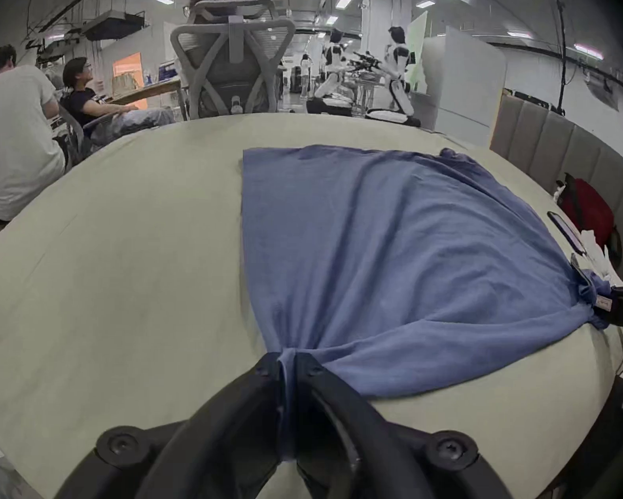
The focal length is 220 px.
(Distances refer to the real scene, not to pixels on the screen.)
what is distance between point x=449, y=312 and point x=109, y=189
22.1 inches.
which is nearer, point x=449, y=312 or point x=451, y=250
Point x=449, y=312.
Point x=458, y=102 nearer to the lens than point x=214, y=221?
Nope.
